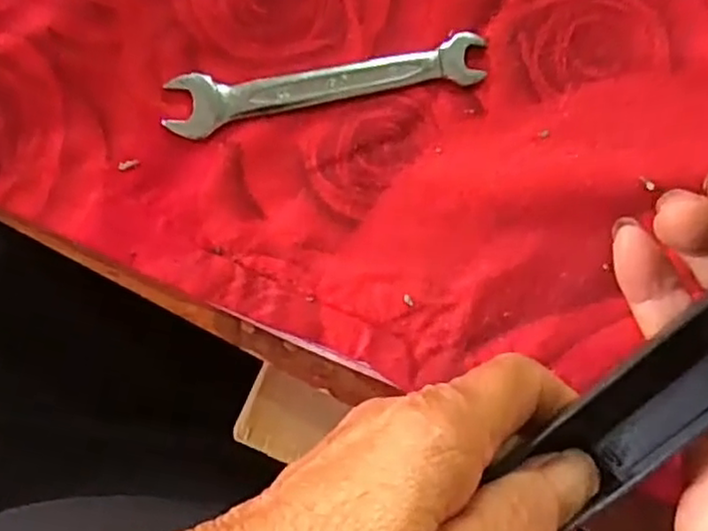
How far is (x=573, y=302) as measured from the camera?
26.7cm

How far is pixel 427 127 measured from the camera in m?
0.260

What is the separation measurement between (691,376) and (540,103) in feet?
0.388

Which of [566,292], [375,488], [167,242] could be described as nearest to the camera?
[375,488]

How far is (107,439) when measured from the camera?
422 millimetres

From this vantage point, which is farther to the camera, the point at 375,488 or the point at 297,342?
the point at 297,342

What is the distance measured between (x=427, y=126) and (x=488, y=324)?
7.7cm

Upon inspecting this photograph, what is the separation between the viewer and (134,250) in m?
0.239

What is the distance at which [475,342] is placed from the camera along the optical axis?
259 mm

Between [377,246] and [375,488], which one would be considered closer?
[375,488]

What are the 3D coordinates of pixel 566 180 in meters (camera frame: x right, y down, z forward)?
(0.080, -0.032, 0.267)

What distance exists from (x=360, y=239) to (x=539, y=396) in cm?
8.6

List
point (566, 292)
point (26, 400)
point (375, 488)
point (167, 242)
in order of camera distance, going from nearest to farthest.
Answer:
point (375, 488) < point (167, 242) < point (566, 292) < point (26, 400)

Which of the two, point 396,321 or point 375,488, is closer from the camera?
point 375,488

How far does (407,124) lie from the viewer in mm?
258

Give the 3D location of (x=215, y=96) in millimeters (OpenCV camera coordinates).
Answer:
(-49, -59, 242)

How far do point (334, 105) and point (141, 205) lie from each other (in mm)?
78

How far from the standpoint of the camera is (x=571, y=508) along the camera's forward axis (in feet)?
0.623

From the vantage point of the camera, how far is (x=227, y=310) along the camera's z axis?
0.246 metres

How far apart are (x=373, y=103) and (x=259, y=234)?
0.064 metres

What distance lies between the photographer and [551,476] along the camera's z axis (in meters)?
0.193

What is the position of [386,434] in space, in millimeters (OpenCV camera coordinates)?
(8, 43, 177)

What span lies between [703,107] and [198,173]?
7.67 inches
